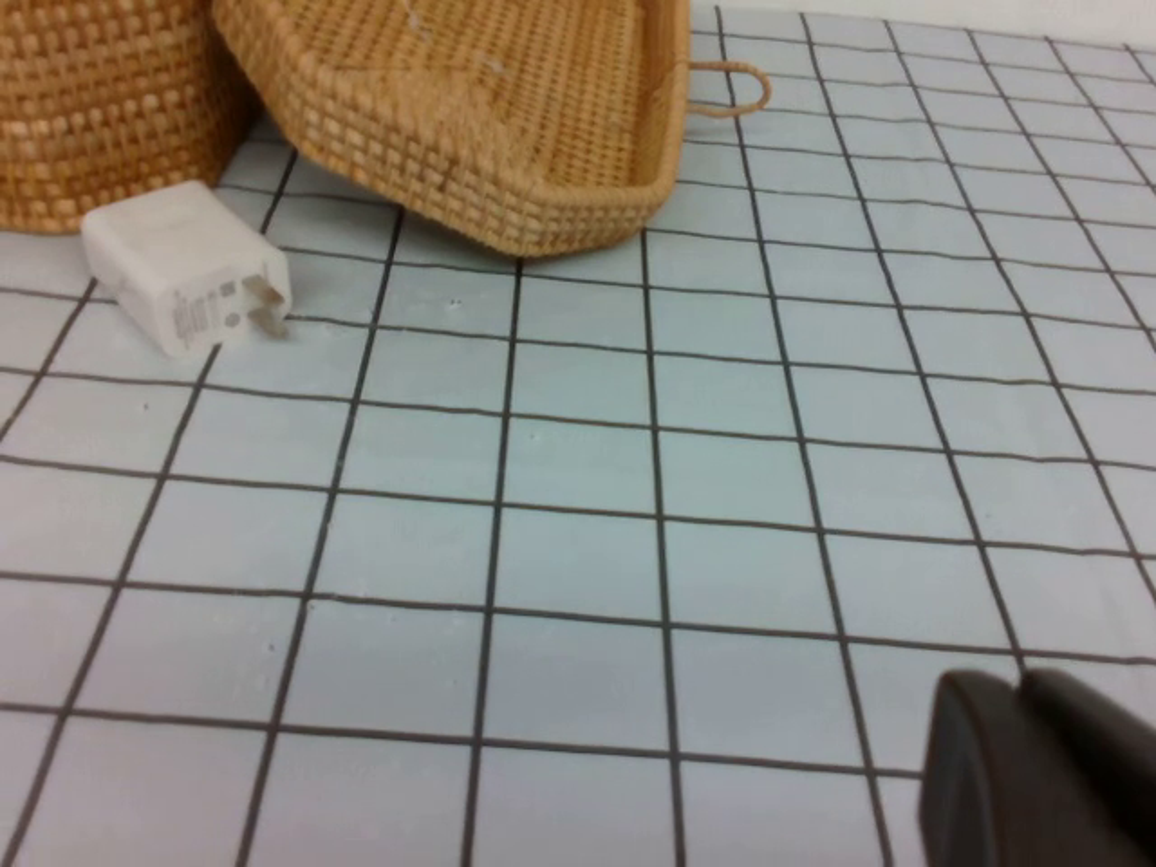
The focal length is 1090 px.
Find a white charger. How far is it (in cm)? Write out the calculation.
Pixel: (199, 279)
Endpoints: (103, 284), (279, 250)
Size in pixels = sqrt((279 - 103)^2 + (284 - 250)^2) = 179 px
Physical size: about 6.1 cm
Distance from the camera = focal length * physical size / size in pixels = 1090 * 6.1 / 179 = 37.1 cm
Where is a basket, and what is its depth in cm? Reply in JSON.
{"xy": [519, 121], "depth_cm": 42.6}
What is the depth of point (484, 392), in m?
0.36
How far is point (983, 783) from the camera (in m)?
0.10
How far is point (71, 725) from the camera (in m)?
0.26
